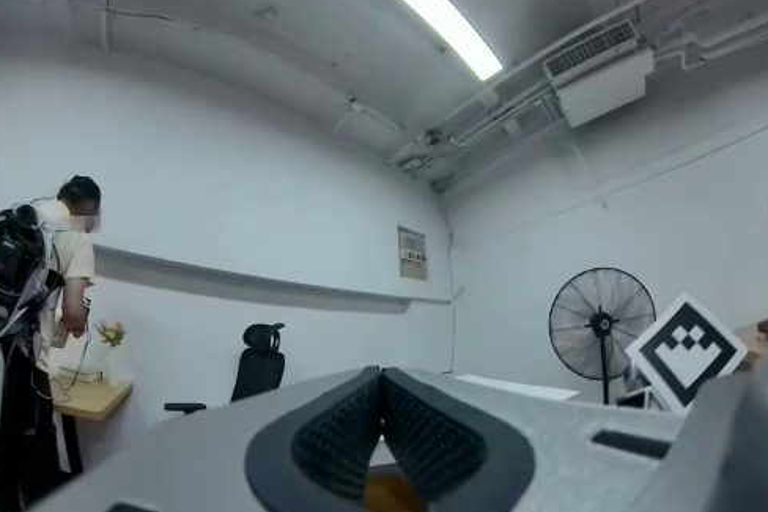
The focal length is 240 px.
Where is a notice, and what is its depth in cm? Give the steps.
Location: (414, 252)
Endpoints: (413, 230), (413, 279)
Span in the image = 279 - 230 = 49 px
True span ≈ 55.3 cm
Depth = focal length × true span / span in the image = 240 × 55.3 / 49 = 270.9 cm
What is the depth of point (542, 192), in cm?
217.8
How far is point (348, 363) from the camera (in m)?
1.869
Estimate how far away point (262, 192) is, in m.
1.601
